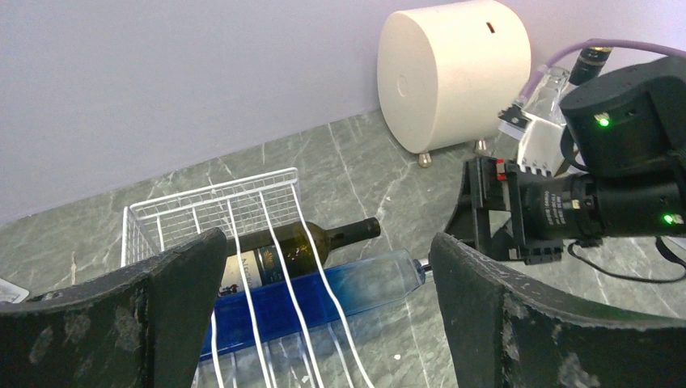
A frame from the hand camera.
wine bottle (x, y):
<283, 246>
